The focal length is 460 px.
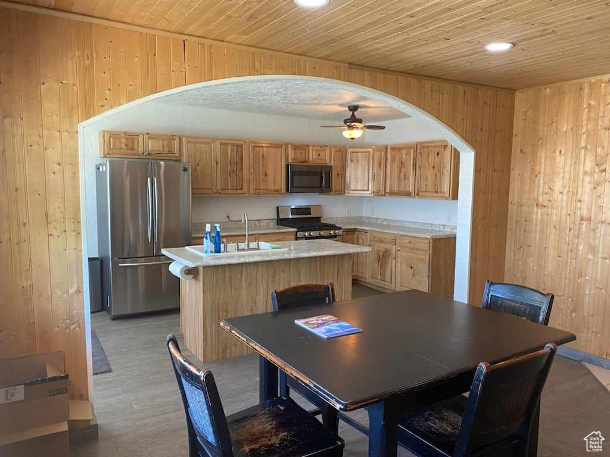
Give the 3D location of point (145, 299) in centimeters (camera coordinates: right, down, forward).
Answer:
(-179, 79, 514)

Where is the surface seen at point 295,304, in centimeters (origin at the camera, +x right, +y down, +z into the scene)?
(-6, 46, 273)

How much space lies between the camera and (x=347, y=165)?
704 centimetres

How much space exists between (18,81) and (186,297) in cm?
227

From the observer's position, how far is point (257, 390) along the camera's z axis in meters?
3.42

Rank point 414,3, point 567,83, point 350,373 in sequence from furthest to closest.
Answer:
point 567,83 → point 414,3 → point 350,373

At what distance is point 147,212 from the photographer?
5027 millimetres

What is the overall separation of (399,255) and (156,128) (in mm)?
3535

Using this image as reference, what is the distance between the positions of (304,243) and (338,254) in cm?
52

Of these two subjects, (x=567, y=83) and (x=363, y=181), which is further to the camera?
(x=363, y=181)

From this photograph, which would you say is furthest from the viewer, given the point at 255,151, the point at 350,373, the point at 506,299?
the point at 255,151

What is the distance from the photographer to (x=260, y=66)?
324cm

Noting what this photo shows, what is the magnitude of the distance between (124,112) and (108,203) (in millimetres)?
1294

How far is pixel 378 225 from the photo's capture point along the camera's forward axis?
7.16 metres

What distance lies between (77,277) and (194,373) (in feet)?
5.03

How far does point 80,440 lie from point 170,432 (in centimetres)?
52

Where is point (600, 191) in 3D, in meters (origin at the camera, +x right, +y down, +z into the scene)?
(2.57, -0.32, 3.97)

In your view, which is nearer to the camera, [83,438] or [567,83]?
[83,438]

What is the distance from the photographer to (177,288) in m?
5.32

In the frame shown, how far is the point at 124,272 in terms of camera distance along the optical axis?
4996 mm

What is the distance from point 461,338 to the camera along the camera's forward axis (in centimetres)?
213

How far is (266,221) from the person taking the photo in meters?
6.79

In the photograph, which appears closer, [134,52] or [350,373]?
[350,373]
